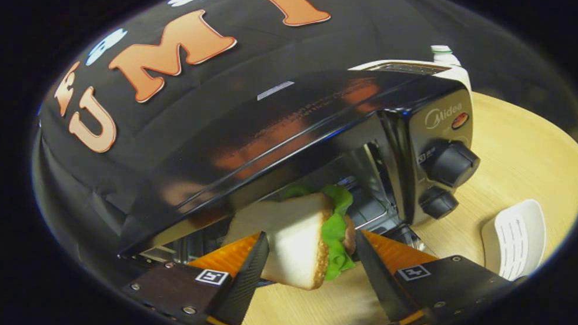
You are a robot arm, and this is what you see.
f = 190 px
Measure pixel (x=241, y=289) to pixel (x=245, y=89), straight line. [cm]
50.2

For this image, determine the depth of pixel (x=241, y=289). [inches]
3.2

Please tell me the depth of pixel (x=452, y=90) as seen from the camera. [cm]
6.7

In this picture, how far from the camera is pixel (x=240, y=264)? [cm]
9.5

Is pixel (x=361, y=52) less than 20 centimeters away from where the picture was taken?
no

